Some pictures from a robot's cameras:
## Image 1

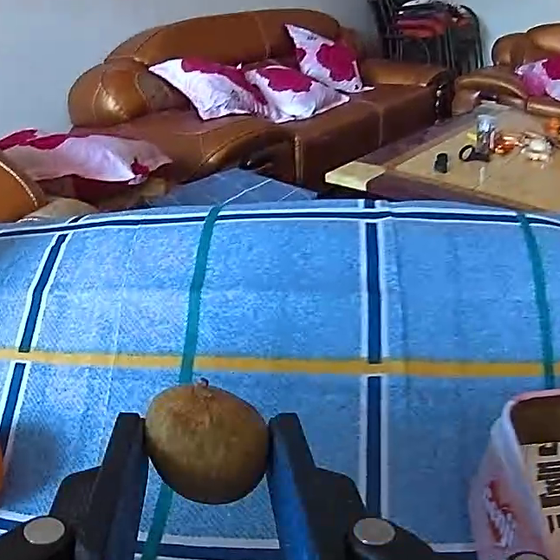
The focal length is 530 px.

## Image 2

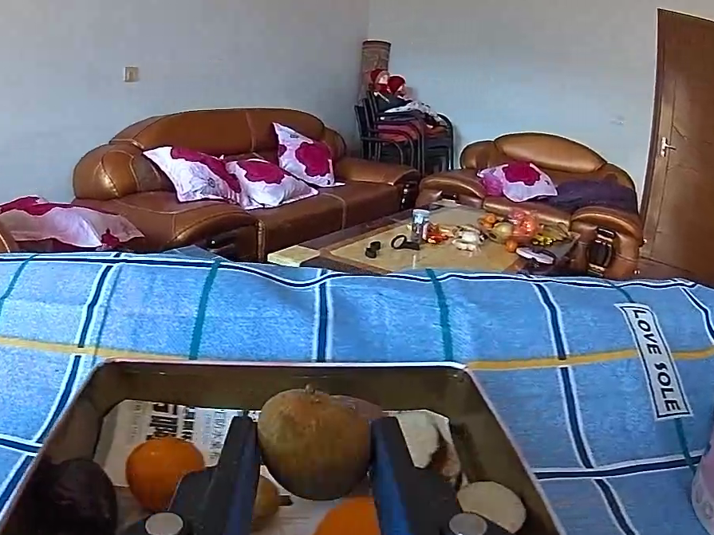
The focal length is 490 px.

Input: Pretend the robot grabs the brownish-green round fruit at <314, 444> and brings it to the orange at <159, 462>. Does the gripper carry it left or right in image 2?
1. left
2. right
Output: 1
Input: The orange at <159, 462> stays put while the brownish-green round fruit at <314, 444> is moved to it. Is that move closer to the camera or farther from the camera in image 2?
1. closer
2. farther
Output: 2
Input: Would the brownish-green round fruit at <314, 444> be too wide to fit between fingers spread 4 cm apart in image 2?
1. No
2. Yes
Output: 1
